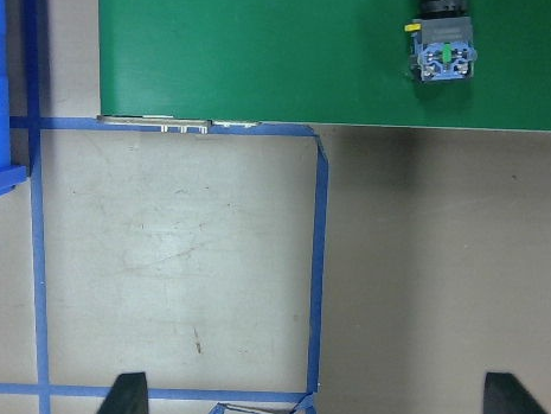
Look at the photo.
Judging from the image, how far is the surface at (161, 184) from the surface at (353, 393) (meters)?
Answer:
0.251 meters.
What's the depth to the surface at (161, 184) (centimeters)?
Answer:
46.1 centimeters.
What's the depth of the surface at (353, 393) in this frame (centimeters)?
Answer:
49.9 centimeters.
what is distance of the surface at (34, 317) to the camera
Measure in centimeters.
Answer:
48.7 centimeters.
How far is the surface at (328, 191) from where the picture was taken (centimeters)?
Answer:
46.1 centimeters.
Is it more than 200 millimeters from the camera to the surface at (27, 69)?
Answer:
Yes.
